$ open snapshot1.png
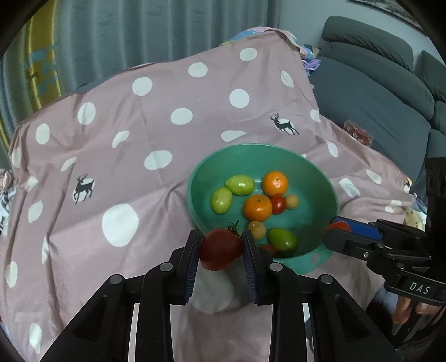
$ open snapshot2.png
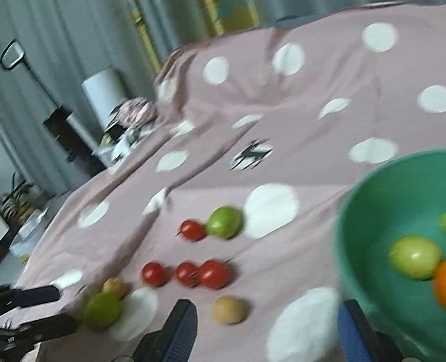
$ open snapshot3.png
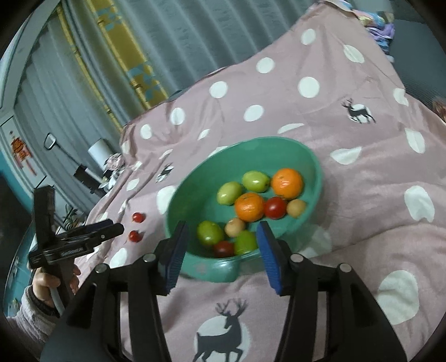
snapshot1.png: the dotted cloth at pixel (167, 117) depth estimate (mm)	477
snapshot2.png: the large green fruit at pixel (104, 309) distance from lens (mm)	284
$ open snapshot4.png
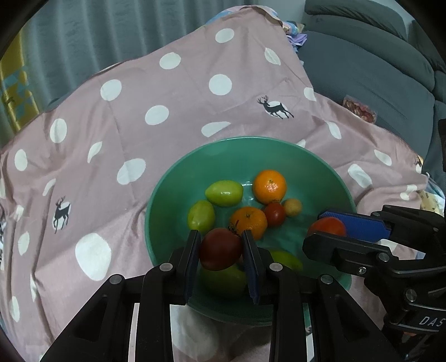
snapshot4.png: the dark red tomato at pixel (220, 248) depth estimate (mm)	103
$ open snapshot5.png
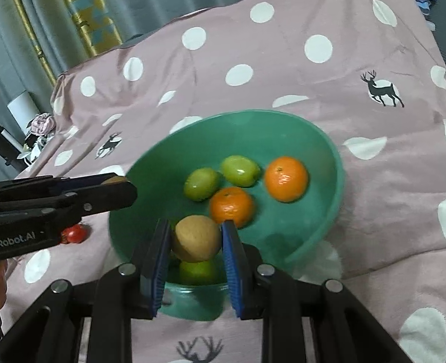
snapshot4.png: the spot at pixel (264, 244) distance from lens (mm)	194
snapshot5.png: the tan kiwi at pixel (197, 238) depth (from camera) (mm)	107
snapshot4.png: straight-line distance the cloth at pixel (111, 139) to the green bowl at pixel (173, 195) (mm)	321
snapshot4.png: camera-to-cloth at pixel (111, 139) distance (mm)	367
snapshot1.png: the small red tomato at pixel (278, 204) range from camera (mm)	260
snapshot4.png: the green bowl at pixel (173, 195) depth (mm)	191
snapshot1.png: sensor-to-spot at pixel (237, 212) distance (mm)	276
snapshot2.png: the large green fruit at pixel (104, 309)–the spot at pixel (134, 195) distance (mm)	287
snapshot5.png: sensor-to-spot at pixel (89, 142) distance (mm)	527
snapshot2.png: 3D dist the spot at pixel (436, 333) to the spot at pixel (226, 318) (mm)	170
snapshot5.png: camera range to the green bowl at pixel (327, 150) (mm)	173
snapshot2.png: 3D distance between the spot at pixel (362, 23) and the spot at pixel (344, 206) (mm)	514
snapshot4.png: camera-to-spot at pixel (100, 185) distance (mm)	288
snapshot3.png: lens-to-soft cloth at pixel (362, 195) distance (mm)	179
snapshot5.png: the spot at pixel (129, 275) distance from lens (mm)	73
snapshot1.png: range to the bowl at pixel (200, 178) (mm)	246
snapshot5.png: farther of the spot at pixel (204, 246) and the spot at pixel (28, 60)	spot at pixel (28, 60)
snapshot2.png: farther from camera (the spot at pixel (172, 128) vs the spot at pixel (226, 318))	spot at pixel (172, 128)
